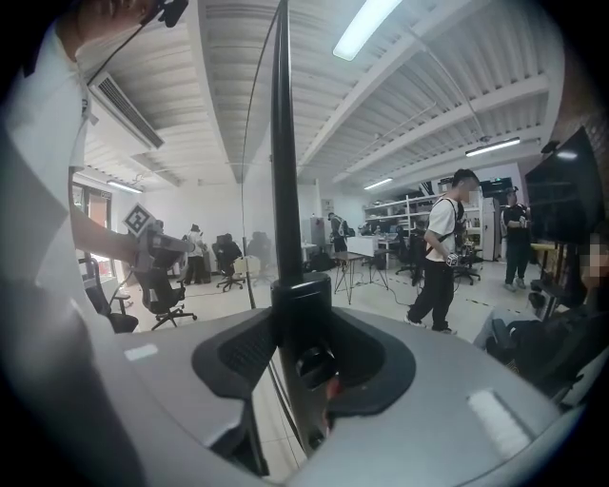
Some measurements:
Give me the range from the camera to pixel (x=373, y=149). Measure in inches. Around 107.7 in
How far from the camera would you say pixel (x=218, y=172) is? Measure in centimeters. Around 314.2 cm
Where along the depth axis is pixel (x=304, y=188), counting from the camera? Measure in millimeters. Around 4471 mm
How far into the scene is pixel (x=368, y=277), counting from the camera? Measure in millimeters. Around 3013 mm
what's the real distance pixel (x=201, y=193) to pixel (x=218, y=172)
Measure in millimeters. Around 794 mm
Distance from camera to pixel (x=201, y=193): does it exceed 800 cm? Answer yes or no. No
